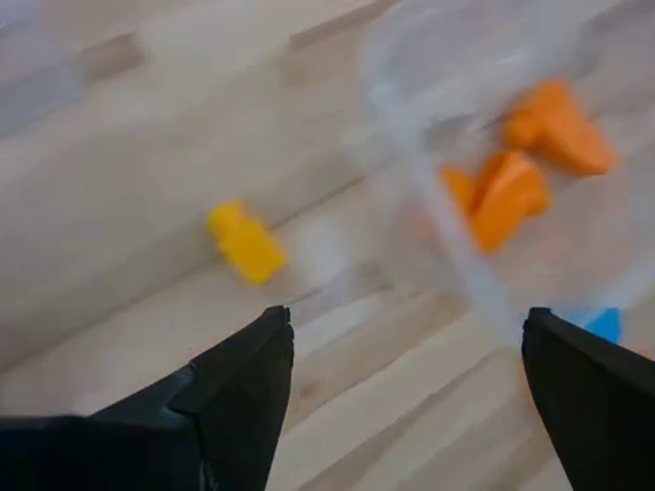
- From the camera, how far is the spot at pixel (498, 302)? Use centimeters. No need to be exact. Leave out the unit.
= 38
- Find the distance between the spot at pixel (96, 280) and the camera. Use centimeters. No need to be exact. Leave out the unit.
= 32
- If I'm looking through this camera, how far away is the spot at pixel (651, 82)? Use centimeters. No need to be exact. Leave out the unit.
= 41
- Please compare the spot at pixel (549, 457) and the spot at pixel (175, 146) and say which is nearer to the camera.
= spot at pixel (175, 146)
